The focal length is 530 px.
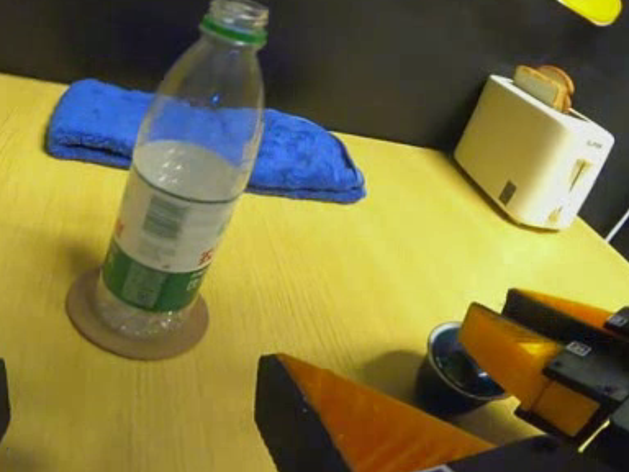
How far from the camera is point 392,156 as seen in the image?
69.7cm

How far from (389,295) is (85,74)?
1.428ft

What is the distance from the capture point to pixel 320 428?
119 mm

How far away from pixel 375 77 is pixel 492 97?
0.185m

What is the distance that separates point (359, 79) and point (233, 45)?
482mm

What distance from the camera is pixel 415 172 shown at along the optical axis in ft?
2.208

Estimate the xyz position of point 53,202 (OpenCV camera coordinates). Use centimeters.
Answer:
(-19.6, -2.4, 36.0)

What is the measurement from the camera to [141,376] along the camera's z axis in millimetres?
272

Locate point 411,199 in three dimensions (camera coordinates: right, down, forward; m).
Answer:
(0.113, -0.043, 0.598)

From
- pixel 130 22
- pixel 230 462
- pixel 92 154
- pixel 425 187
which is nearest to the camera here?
pixel 230 462

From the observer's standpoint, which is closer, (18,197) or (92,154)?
(18,197)

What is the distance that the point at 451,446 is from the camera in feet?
0.358

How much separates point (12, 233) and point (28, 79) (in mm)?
313

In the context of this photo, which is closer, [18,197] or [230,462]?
[230,462]

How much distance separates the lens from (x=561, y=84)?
0.673 metres

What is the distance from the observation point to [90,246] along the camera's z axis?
341mm

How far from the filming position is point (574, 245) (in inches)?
26.07

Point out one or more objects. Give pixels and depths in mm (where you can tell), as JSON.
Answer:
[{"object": "coaster", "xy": [148, 348], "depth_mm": 289}, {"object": "teacup", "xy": [457, 364]}, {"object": "blue cloth", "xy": [305, 164], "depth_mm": 540}, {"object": "toaster", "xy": [531, 148], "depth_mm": 657}]
